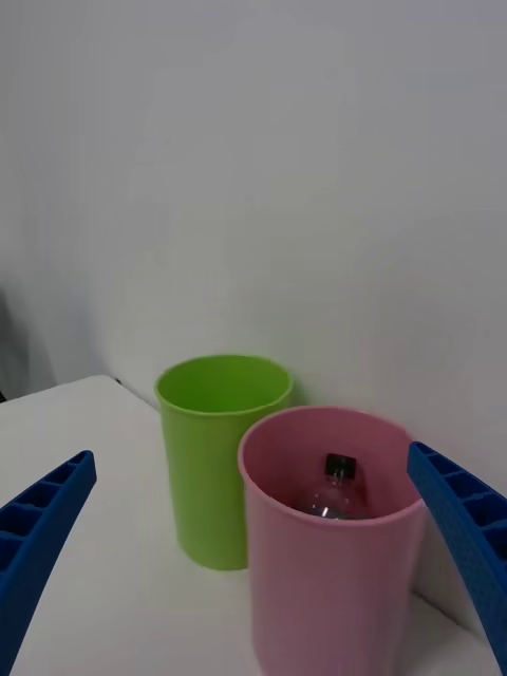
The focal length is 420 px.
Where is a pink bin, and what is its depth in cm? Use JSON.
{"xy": [327, 570], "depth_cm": 29.9}
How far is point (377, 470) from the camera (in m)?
0.420
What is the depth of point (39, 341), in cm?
152.6
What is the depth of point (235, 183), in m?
0.540
